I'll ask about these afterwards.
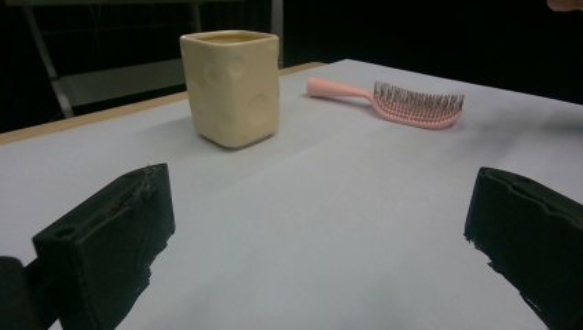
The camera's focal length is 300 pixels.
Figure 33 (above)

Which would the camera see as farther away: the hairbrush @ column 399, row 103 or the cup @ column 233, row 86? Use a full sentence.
Of the hairbrush @ column 399, row 103 and the cup @ column 233, row 86, the more remote from the camera is the hairbrush.

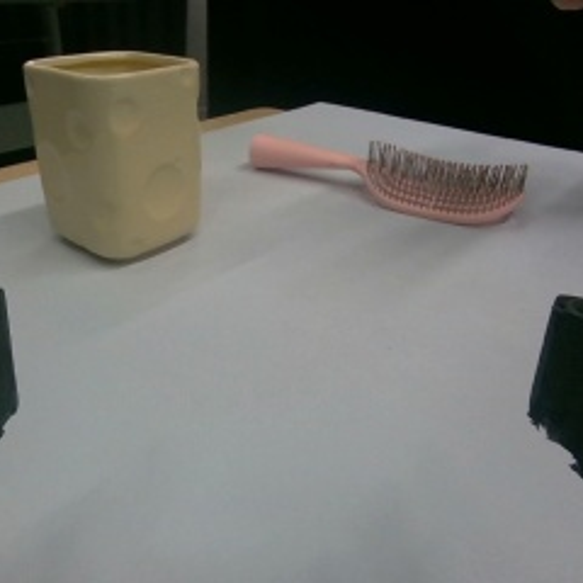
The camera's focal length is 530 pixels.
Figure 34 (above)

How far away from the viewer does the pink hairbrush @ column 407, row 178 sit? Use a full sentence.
In camera coordinates, the pink hairbrush @ column 407, row 178 has a depth of 41.9 cm.

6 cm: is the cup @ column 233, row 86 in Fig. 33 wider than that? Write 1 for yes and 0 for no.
1

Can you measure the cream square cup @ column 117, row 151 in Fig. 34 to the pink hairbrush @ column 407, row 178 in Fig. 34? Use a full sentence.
The pink hairbrush @ column 407, row 178 in Fig. 34 lies at a distance from the cream square cup @ column 117, row 151 in Fig. 34 of about 24.6 cm.

